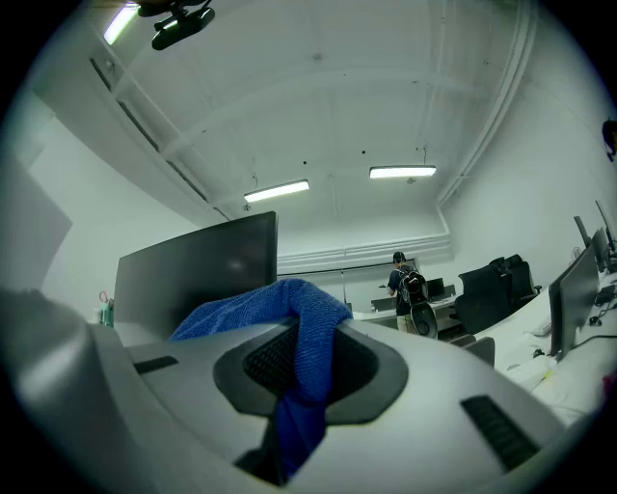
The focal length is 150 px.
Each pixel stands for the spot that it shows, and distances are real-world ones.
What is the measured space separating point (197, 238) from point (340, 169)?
268.1cm

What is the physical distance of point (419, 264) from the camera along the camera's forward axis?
284.5 cm

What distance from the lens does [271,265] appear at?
0.381 feet

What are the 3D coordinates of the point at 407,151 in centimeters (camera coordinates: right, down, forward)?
(172.6, -175.9, 211.6)

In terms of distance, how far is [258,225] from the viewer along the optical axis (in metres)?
0.127

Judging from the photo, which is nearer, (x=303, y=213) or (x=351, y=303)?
(x=351, y=303)

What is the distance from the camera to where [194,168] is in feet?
7.203

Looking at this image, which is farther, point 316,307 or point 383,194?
point 383,194

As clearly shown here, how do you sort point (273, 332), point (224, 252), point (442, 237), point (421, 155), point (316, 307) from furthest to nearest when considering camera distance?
point (442, 237) → point (421, 155) → point (224, 252) → point (316, 307) → point (273, 332)

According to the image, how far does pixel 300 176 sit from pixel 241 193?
124.2 centimetres

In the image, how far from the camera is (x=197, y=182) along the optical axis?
8.053ft

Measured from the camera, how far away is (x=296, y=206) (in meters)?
3.324

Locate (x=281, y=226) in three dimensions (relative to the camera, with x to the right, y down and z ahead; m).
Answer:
(-0.765, -0.532, 3.522)

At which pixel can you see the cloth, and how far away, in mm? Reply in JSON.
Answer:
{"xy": [313, 333], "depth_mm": 86}

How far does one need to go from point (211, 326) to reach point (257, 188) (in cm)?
305.9

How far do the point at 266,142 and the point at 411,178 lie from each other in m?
2.543

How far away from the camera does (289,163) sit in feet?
7.988

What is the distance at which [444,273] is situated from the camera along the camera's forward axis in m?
2.607
